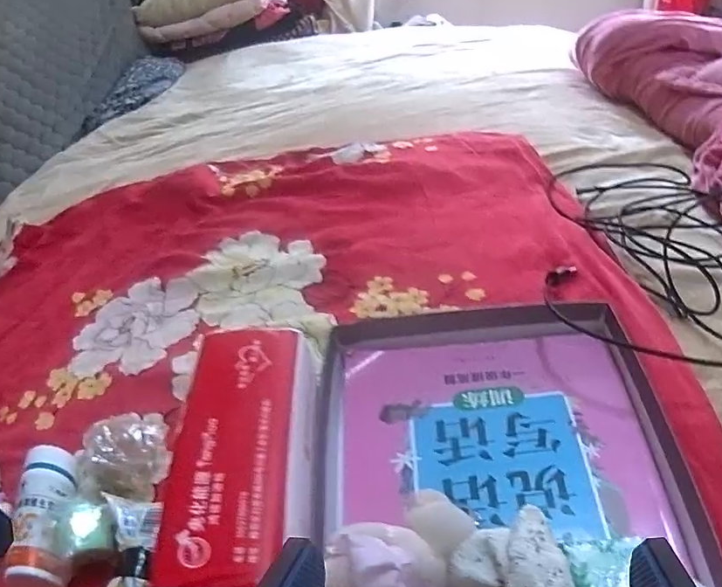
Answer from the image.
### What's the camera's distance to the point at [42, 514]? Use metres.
0.314

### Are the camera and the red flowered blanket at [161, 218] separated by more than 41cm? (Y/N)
Y.

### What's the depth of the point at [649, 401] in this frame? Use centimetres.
32.2

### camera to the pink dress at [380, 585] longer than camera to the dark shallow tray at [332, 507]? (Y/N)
N.

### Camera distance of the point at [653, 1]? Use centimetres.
233.6

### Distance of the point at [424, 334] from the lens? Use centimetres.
42.4

